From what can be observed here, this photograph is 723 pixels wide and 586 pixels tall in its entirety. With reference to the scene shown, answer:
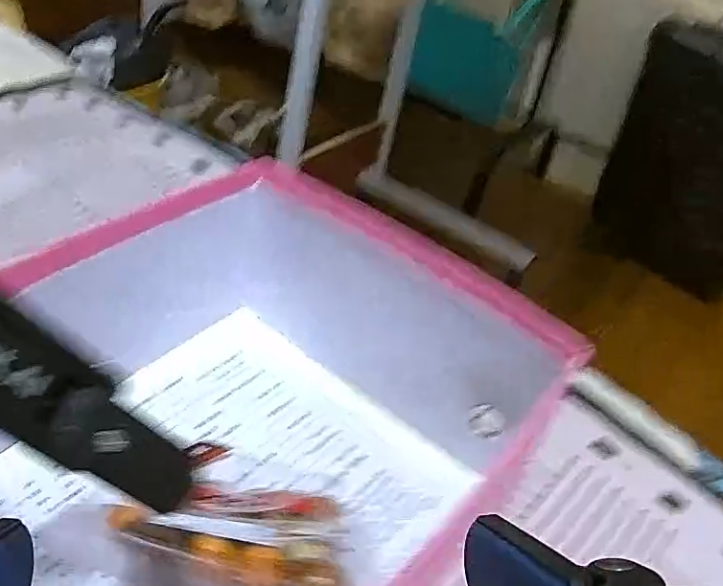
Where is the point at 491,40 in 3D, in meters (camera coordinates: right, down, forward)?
(0.281, -0.524, 1.415)

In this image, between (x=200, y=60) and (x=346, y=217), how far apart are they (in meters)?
1.558

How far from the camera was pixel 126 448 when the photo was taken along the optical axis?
15.5 centimetres

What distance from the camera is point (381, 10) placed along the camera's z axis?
144.1 cm

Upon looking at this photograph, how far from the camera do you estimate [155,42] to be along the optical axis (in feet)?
3.901

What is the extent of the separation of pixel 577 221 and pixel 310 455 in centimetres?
136.9

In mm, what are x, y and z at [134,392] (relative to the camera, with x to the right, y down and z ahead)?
(-126, 55, 385)

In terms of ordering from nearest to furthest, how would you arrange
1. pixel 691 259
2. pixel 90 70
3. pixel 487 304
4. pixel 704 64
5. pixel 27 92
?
pixel 487 304 → pixel 27 92 → pixel 90 70 → pixel 704 64 → pixel 691 259

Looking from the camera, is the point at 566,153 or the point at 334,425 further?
the point at 566,153

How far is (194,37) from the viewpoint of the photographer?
6.003 feet

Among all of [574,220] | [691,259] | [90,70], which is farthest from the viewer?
[574,220]

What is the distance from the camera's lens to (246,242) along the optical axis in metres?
0.421

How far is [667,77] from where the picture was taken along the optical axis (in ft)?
4.248

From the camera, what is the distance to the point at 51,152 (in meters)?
0.577

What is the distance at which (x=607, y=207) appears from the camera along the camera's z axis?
1506mm

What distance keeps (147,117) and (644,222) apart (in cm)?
115.1

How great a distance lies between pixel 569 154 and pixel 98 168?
136.6 cm

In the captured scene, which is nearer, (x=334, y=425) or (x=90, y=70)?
(x=334, y=425)

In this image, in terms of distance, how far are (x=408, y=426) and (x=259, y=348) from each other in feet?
0.339

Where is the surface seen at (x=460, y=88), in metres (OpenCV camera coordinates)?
(0.219, -0.435, 1.480)

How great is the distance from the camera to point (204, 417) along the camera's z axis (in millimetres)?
382

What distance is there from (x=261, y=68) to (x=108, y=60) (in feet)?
2.269
